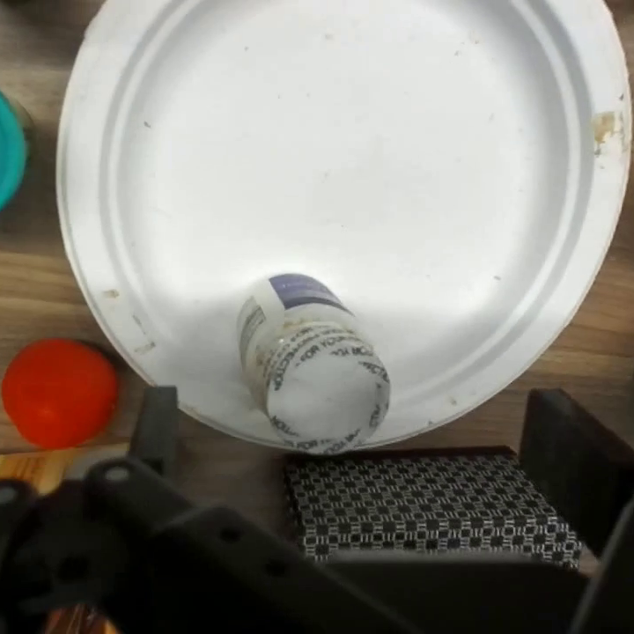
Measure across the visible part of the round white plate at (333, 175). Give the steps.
Actual span ≈ 21.8 cm
Edges: (61, 227), (615, 227)
Span in pixels = 615 - 61 = 554 px
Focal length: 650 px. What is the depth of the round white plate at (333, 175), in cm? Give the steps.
Depth = focal length · actual span / span in pixels = 650 · 21.8 / 554 = 25.6 cm
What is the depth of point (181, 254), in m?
0.27
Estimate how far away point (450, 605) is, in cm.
8.7
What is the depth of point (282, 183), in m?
0.26
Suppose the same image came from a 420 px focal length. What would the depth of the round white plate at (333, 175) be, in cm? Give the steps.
Depth = focal length · actual span / span in pixels = 420 · 21.8 / 554 = 16.5 cm
